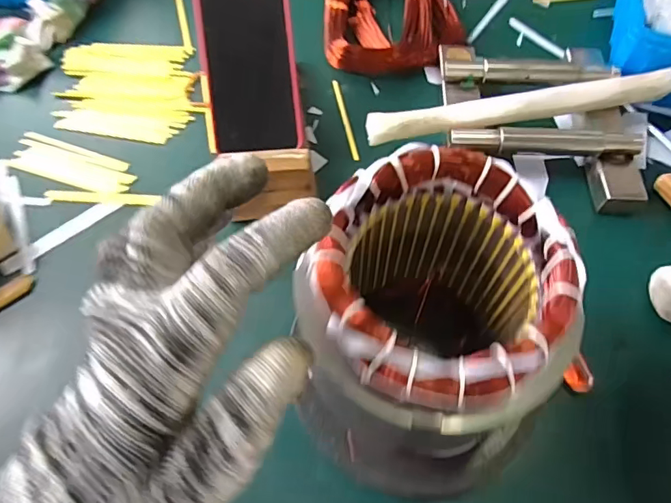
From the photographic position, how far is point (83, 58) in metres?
0.557

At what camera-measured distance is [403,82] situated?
538 mm

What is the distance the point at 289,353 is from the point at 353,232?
0.414 ft

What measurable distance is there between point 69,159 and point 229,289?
0.421 metres

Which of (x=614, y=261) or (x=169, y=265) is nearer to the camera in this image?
(x=169, y=265)

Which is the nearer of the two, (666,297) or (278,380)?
(278,380)

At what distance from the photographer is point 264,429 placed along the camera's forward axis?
0.156m

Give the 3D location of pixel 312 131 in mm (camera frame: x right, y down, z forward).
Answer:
(-23, -123, 508)

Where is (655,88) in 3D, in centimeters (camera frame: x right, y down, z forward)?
(31.0, -15.8, 45.9)

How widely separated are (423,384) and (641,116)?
43.2 centimetres

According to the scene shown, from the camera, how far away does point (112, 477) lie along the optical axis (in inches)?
5.88

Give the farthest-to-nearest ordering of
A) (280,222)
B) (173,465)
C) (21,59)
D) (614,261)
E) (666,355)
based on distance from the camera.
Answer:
(21,59), (614,261), (666,355), (280,222), (173,465)

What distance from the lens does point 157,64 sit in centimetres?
56.6

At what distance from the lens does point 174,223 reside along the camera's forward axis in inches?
6.98

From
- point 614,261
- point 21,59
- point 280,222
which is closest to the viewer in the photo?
point 280,222

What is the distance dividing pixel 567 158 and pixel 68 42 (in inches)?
22.15

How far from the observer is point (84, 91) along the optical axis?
0.528m

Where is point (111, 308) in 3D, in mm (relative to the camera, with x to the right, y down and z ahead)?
(-77, 20, 176)

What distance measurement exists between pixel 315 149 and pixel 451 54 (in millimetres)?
183

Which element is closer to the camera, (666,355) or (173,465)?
(173,465)

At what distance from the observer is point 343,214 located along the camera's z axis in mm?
257

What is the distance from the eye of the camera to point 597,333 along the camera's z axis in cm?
39.6

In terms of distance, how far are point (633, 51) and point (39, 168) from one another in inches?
23.17
